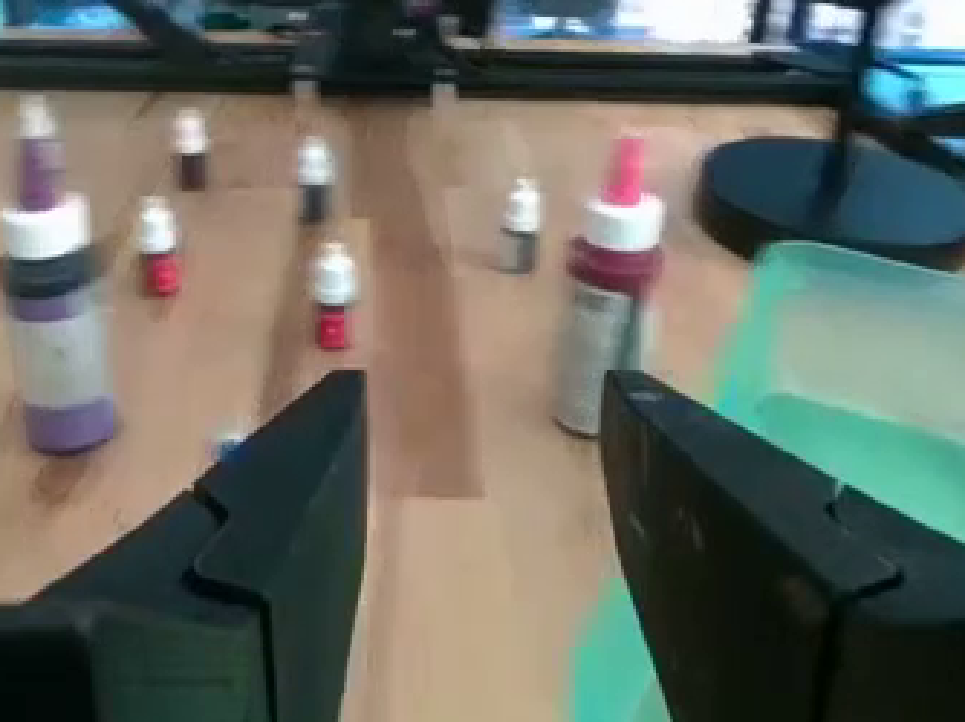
(1) Of the gripper's left or right sides in the wrist camera view, which one lacks the small whitish cap at (336,270)?
[A] left
[B] right
Solution: [B] right
(2) After a horizontal flip of the picture, which one should I tell a viewer is the leftmost, the small bottle at (625,215) or the small whitish cap at (336,270)?
[A] the small whitish cap
[B] the small bottle
Solution: [B] the small bottle
